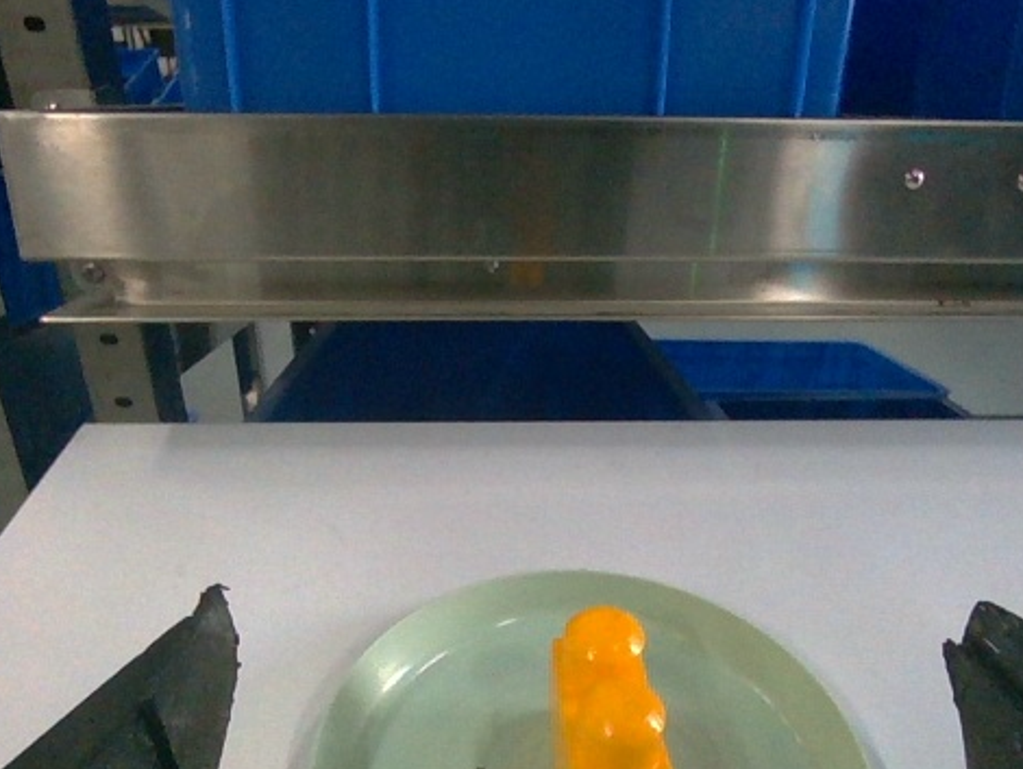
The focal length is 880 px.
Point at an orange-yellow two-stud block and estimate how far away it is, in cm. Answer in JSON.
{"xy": [617, 737], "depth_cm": 25.7}
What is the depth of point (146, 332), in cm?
62.4
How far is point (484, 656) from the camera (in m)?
0.347
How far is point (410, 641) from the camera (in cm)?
34.3
